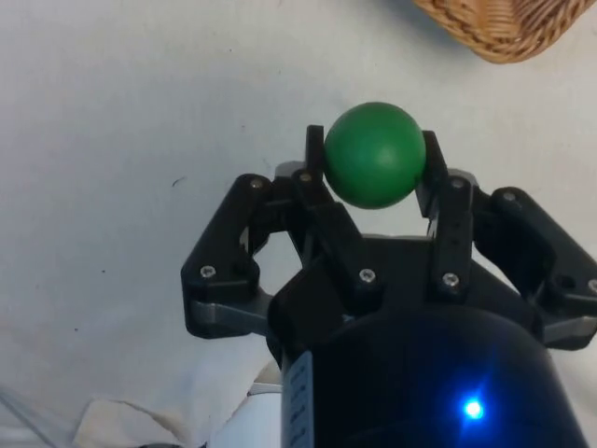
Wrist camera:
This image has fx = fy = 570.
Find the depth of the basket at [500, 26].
362 millimeters from the camera.

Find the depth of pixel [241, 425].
622 millimeters from the camera.

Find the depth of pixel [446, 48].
417 millimeters from the camera.

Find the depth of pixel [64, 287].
559 millimeters from the camera.

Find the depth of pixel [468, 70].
425 millimeters from the camera.

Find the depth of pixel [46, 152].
478 millimeters from the camera.

